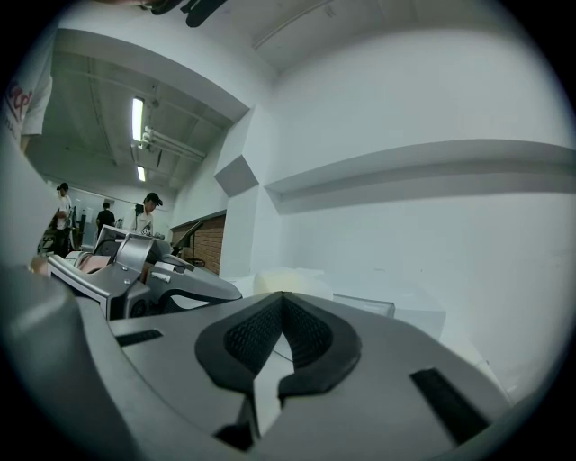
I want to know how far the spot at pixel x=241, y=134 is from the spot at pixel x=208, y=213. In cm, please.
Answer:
It's about 108 cm.
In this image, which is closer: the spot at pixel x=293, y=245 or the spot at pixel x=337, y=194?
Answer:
The spot at pixel x=337, y=194, it seems.
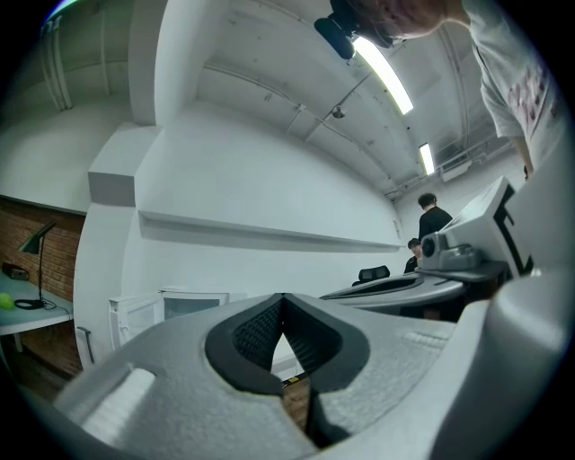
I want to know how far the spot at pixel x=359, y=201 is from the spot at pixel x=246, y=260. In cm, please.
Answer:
It's about 222 cm.
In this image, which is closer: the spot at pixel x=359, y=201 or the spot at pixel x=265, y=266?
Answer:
The spot at pixel x=265, y=266, it seems.
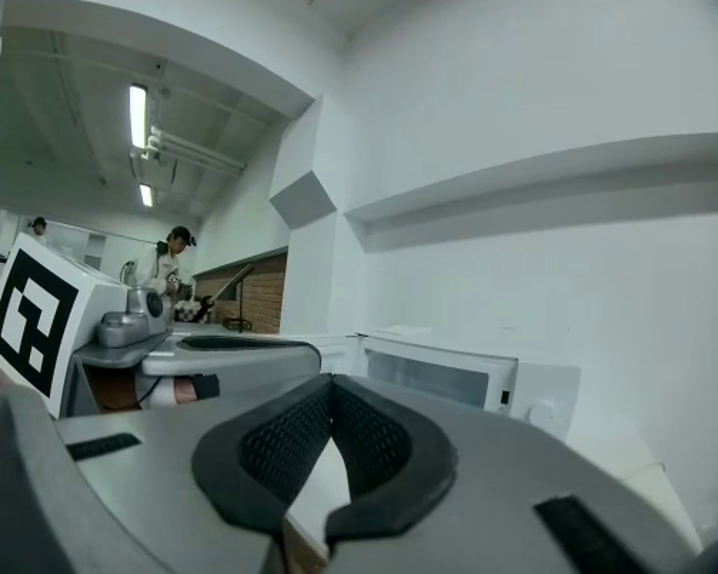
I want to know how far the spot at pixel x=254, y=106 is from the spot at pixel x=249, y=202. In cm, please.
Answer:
It's about 119 cm.
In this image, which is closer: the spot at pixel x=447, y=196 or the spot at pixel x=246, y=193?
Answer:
The spot at pixel x=447, y=196, it seems.
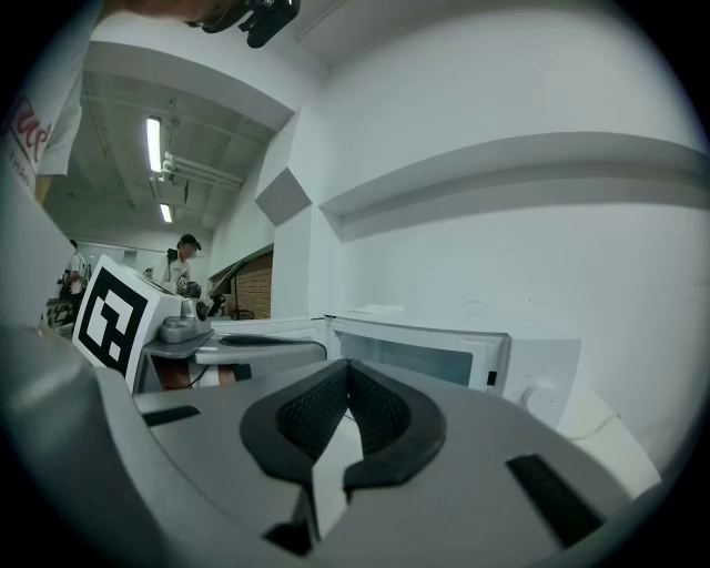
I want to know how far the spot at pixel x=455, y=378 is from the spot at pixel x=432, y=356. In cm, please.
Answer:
It's about 10 cm.
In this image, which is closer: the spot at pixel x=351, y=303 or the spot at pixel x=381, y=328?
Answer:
The spot at pixel x=381, y=328, it seems.
